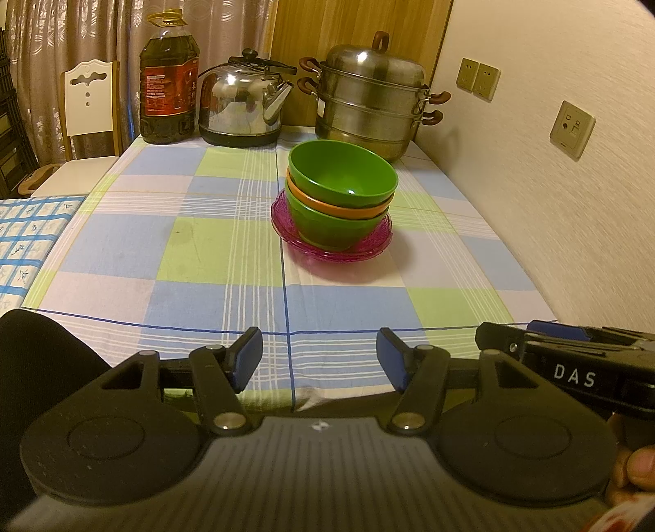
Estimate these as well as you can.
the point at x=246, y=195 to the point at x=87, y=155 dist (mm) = 1751
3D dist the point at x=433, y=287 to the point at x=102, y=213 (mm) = 576
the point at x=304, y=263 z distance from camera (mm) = 440
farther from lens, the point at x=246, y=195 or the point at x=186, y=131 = point at x=186, y=131
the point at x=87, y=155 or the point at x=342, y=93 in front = point at x=342, y=93
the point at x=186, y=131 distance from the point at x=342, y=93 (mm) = 407
